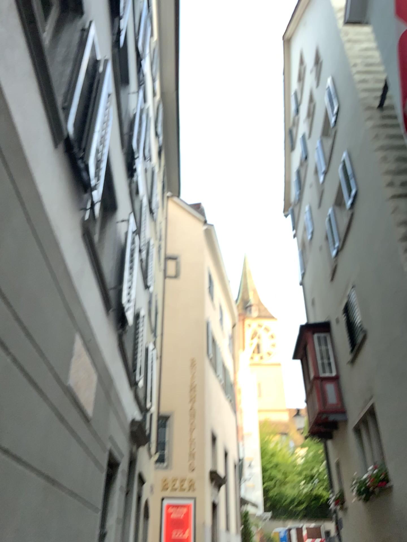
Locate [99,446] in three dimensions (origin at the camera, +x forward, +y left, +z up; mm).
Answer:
(4445, 1016, -1721)

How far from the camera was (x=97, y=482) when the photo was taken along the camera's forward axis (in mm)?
4398

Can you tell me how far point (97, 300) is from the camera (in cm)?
440

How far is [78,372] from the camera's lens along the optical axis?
3707 millimetres

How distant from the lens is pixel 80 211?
367cm

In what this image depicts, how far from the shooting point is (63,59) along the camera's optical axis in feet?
10.7

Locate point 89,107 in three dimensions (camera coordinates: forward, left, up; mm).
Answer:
(3594, 905, 1270)

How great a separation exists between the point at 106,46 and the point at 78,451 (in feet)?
12.5

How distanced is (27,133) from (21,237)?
1.84 ft

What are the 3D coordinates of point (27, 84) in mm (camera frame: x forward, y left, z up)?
(2377, 917, 961)

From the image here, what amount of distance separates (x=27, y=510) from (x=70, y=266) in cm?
161

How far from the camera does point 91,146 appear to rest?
3693 millimetres

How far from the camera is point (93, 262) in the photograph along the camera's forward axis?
4.20 metres

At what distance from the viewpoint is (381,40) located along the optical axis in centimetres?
344

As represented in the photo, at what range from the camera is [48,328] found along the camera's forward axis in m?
2.84
